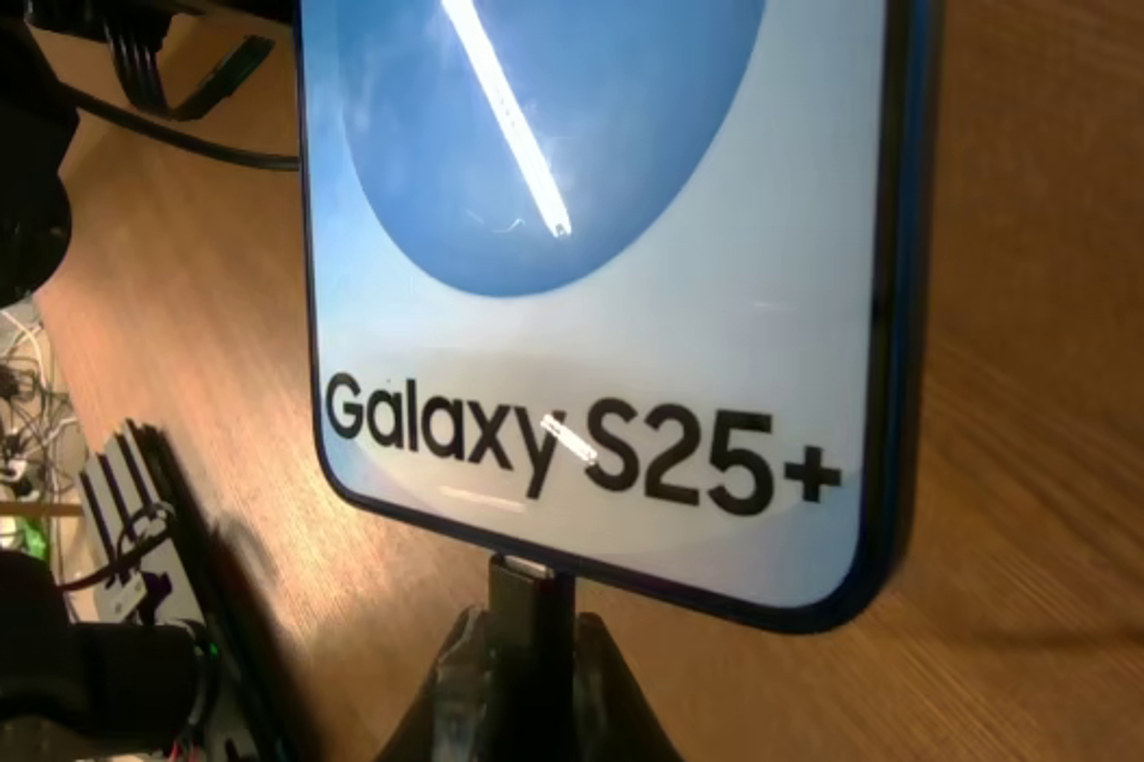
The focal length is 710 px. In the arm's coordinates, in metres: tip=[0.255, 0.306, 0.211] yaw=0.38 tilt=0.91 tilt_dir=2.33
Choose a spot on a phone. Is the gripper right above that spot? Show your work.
Phone: at (619, 213)
Going straight down, the gripper lands at: (784, 671)
Gap right in the picture ≈ 0.025 m (as if seen from straight overhead; perspective puts the point's pixel left of the landing spot)
Gap up in the picture ≈ 0.036 m
Picture right, in the arm's axes = (cos(yaw), sin(yaw)) = (cos(0.38), sin(0.38)) = (0.929, 0.371)
Picture up, in the arm's axes = (-sin(yaw), cos(yaw)) = (-0.371, 0.929)
Move = gap right · picture right + gap up · picture up = 0.025 · (0.929, 0.371) + 0.036 · (-0.371, 0.929) = (0.010, 0.043) m
New position = tip + move = (0.255, 0.306) + (0.010, 0.043) = (0.265, 0.349) m
Distance to move = √(0.010² + 0.043²) = 0.044 m
Lined up (within 0.02 m)? 0.044 ≥ 0.02, so no
